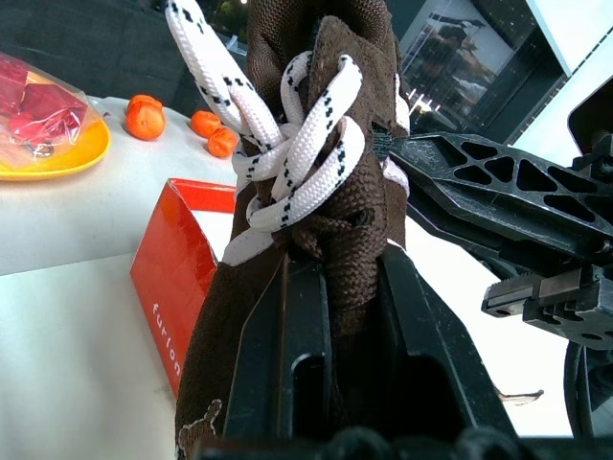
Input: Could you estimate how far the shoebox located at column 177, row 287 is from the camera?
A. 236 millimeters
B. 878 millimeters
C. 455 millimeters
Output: A
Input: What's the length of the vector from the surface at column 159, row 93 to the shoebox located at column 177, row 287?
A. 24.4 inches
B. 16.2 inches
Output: B
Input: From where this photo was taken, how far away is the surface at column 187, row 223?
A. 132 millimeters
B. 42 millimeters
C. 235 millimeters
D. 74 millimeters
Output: C
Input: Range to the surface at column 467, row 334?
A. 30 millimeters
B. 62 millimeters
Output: B
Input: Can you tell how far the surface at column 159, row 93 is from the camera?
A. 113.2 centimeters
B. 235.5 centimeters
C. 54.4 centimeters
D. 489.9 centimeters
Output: C
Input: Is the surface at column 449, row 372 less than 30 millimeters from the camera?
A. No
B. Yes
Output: A
